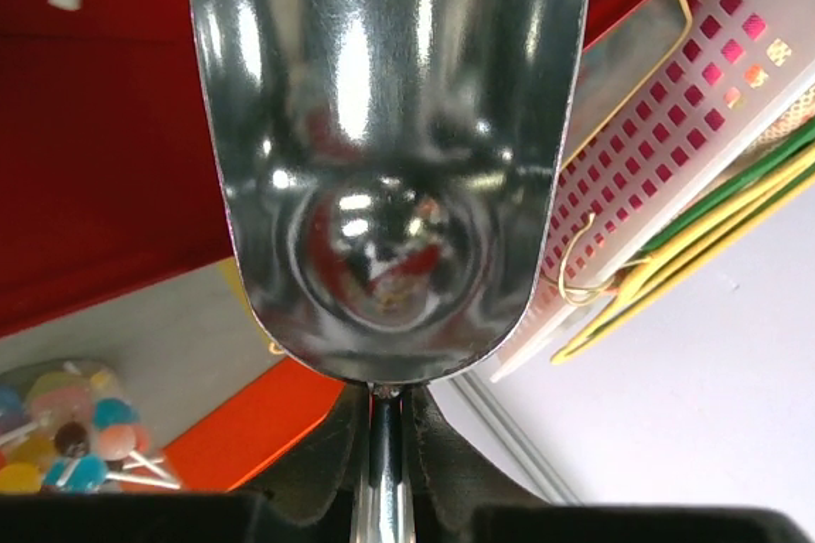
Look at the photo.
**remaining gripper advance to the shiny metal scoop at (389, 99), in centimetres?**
Around 1.0 centimetres to go.

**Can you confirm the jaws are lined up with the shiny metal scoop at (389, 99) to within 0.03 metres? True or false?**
false

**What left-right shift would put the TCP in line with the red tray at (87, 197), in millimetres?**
It comes to 67 millimetres left.

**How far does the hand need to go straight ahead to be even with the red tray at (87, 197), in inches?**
0.7 inches forward.

